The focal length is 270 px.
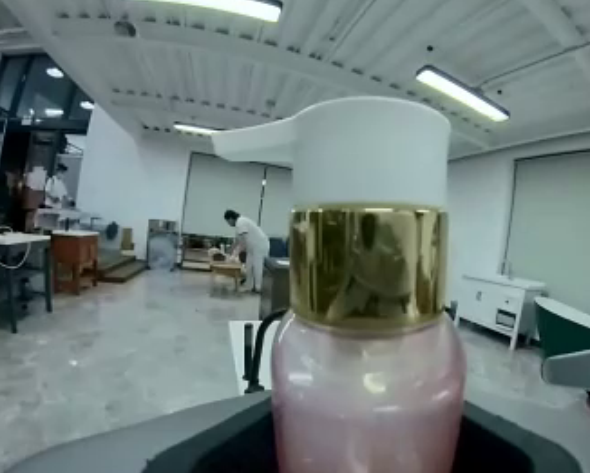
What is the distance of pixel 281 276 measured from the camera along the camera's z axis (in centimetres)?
237.4

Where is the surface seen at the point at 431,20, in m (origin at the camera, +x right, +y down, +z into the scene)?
(1.034, -1.858, 1.794)

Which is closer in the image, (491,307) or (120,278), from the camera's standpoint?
(491,307)

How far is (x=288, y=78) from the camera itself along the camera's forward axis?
3353mm

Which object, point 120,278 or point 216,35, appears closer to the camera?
point 216,35

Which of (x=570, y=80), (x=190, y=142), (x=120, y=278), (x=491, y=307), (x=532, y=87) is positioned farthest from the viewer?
(x=190, y=142)

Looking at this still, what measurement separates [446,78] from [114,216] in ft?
20.479

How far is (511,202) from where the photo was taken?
3.190 meters

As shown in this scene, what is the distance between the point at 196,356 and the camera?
215.6 cm

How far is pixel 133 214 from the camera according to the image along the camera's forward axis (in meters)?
5.594

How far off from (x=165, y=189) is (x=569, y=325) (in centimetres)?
686.4

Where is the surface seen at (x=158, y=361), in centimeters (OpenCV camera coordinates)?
(-110.0, 94.0, 198.3)

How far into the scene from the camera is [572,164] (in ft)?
7.608

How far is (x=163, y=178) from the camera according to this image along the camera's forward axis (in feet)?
18.665

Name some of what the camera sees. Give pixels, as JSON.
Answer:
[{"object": "pink pump bottle", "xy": [366, 464]}]

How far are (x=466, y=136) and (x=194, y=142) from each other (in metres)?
4.932

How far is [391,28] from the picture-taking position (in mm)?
2021

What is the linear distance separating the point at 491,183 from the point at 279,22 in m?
3.636
